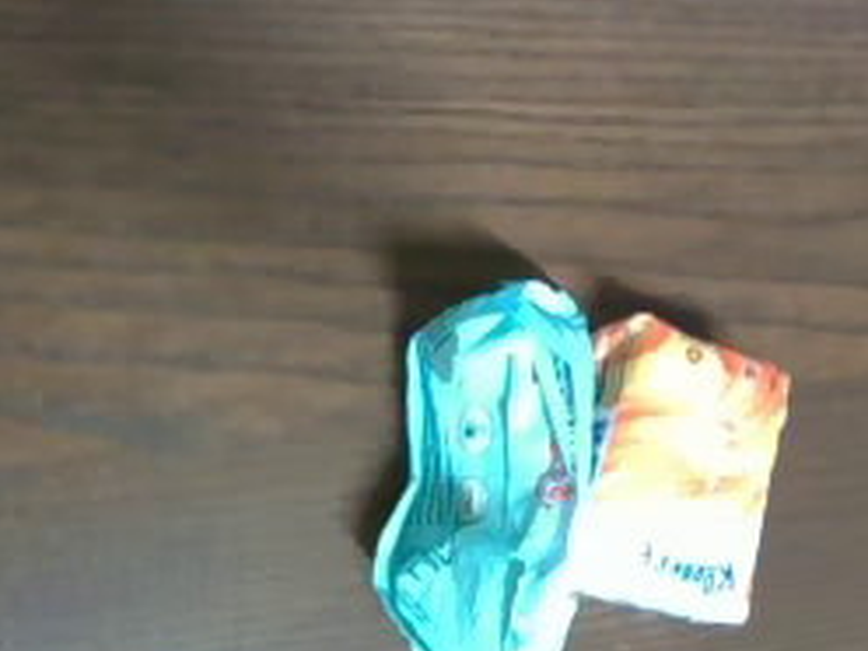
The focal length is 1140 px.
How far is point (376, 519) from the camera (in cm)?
31.2
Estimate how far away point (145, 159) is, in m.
0.31
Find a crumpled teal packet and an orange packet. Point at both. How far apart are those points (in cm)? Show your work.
Crumpled teal packet: at (484, 505), depth ≈ 29.1 cm
Orange packet: at (684, 467), depth ≈ 29.8 cm
Difference across the image ≈ 5.4 cm
Depth difference = 29.8 - 29.1 = 0.7 cm
Distance = √(difference across the image² + depth difference²) = √(5.4² + 0.7²) = 5.4 cm
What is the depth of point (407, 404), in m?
0.32
